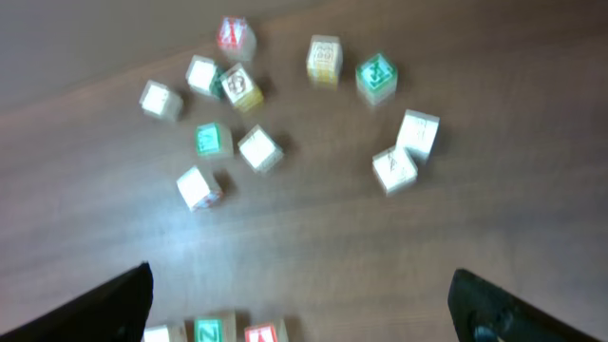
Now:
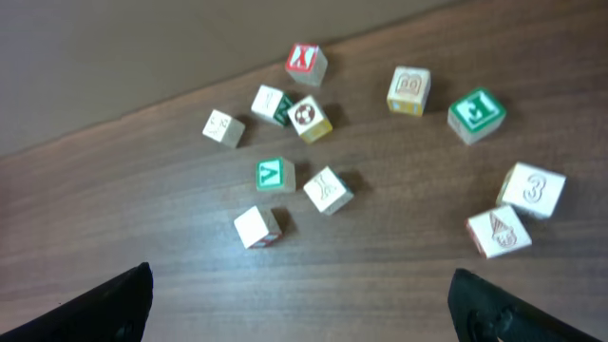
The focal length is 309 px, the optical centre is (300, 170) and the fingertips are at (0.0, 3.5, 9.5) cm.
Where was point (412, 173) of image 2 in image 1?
[331, 131]
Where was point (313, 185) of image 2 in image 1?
[247, 145]
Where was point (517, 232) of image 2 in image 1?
[407, 167]
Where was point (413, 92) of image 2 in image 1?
[328, 61]
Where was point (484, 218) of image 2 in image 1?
[384, 158]
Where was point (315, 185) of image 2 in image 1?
[249, 145]
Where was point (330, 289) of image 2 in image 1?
[267, 236]
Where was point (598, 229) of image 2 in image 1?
[466, 160]
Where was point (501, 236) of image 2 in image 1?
[396, 172]
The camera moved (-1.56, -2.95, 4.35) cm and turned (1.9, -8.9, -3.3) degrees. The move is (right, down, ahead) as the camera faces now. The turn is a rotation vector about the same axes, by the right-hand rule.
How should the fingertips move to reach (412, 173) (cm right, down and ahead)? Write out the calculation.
In image 1: (331, 131)
Lens distortion: small
Corrected for the turn = (331, 131) rotated by (-1.9, 8.9, 3.3) degrees = (382, 144)
Disparity in x = 382 - 412 = -30 px
Pixels from centre = 382 - 300 = 82 px
Depth = (focal length × move right - pixels from centre × move ahead) / disparity = (309 × (-1.56) - 82 × 4.35) / (-30) = (-482.04 - 356.7) / (-30) = -838.74 / (-30) = 28.0 cm
Right of the camera = (x - centre x) × depth / focal length = (412 - 300) × 28.0 / 309 = 10.1 cm
Down from the camera = (y - centre y) × depth / focal length = (173 - 170) × 28.0 / 309 = 0.3 cm
Offset = (right, down, depth) - fingertips = (10.1, 0.3, 28.0) - (0.0, 3.5, 9.5) = (10.1, -3.2, 18.5) cm
Would closing now pinch that exact spot? no
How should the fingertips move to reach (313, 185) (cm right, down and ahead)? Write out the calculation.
In image 1: (247, 145)
Lens distortion: small
Corrected for the turn = (247, 145) rotated by (-1.9, 8.9, 3.3) degrees = (297, 154)
Disparity in y = 154 - 185 = -31 px
Pixels from centre = 154 - 170 = -16 px
Depth = (focal length × move down - pixels from centre × move ahead) / disparity = (309 × (-2.95) - (-16) × 4.35) / (-31) = (-911.55 - (-69.6)) / (-31) = -841.95 / (-31) = 27.2 cm
Right of the camera = (x - centre x) × depth / focal length = (313 - 300) × 27.2 / 309 = 1.1 cm
Down from the camera = (y - centre y) × depth / focal length = (185 - 170) × 27.2 / 309 = 1.3 cm
Offset = (right, down, depth) - fingertips = (1.1, 1.3, 27.2) - (0.0, 3.5, 9.5) = (1.1, -2.2, 17.7) cm
Would closing now pinch that exact spot? no
